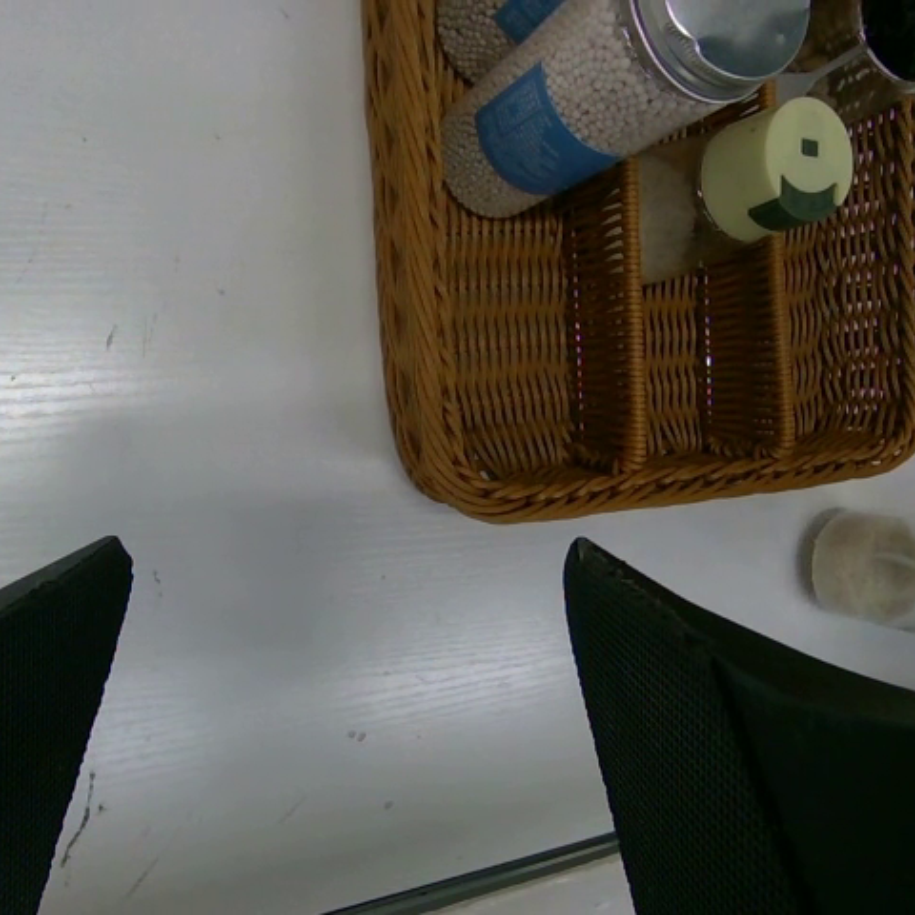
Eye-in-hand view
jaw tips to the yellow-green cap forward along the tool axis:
18 cm.
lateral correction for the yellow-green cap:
Right.
